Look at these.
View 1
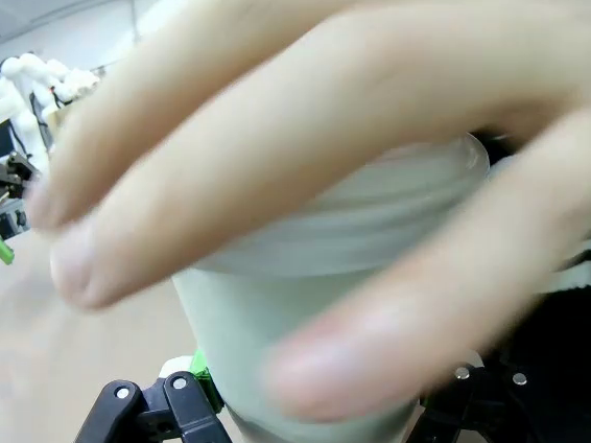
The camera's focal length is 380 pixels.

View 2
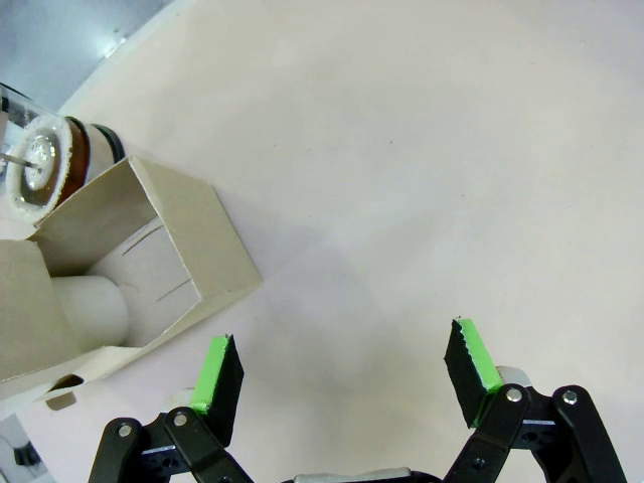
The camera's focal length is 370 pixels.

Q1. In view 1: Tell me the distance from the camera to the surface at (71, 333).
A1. 14.2 in

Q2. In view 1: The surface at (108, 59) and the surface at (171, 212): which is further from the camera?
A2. The surface at (108, 59)

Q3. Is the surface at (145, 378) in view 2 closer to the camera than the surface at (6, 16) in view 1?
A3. Yes

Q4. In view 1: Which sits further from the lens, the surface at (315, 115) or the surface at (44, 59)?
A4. The surface at (44, 59)

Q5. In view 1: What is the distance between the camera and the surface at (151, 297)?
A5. 15.8 in

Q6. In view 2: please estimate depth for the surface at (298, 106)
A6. 9.7 in

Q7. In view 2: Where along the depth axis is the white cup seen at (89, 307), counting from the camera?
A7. 8.3 in

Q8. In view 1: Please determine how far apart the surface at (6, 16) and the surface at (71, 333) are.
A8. 223.6 in

